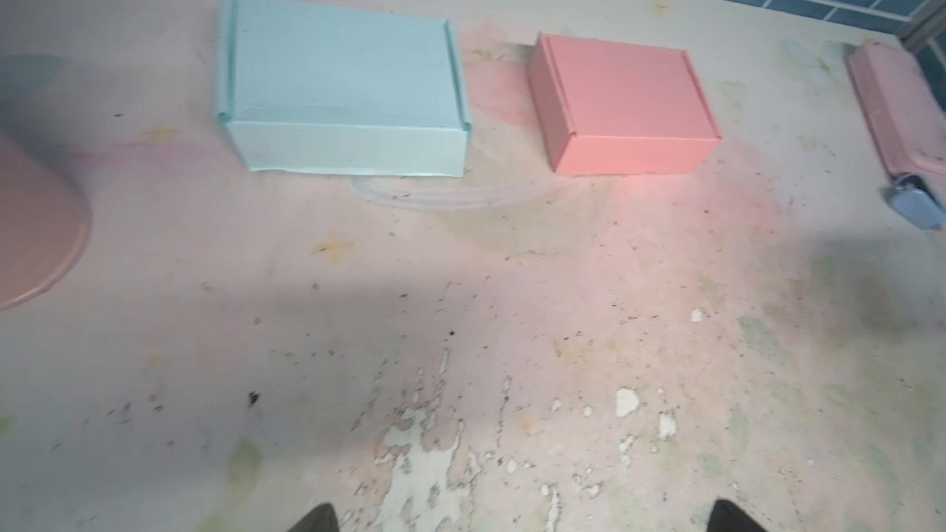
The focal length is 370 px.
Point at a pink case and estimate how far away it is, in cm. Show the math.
Location: (906, 120)
Edge pixels: (874, 42), (931, 182)
Size in the image = √((931 - 874)² + (182 - 42)²) = 151 px
Physical size ≈ 19.5 cm
Distance from the camera = focal length × physical size / size in the image = 370 × 19.5 / 151 = 47.8 cm
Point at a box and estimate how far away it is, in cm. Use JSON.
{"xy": [624, 113], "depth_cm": 31.7}
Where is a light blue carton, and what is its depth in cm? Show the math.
Location: (339, 85)
Edge pixels: (340, 173), (348, 9)
Size in the image = √((348 - 340)² + (173 - 9)²) = 164 px
Physical size ≈ 11.5 cm
Distance from the camera = focal length × physical size / size in the image = 370 × 11.5 / 164 = 25.9 cm
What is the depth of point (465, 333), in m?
0.263
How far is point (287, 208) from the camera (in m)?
0.260
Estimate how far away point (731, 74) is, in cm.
44.9
